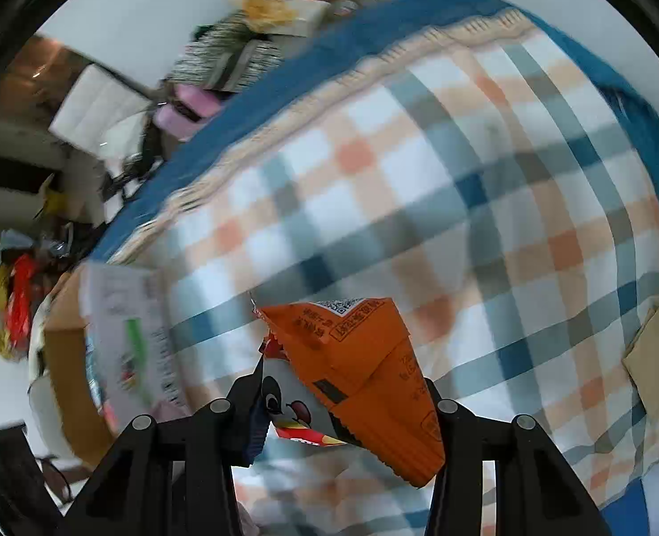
### Okay, the surface at (525, 157) versus the orange snack packet seen at (361, 372): which one's closer to the camera?
The orange snack packet seen at (361, 372).

### Estimate the camera's range to the surface at (267, 499).
0.214 meters.

### Okay, the surface at (382, 109) versus the surface at (126, 268): which one's closer to the camera?
The surface at (382, 109).

### depth of the surface at (476, 98)
0.161 meters.

### I want to know how far the surface at (525, 157) is from the orange snack packet seen at (361, 372).
0.194 meters.

### What's the spatial distance between the surface at (267, 499) and the surface at (356, 66)?
0.451 meters.

### What's the depth of the surface at (426, 247) in this frame?
0.182 meters.

### In this picture, how far from the camera is the surface at (356, 66)?
0.207 meters.

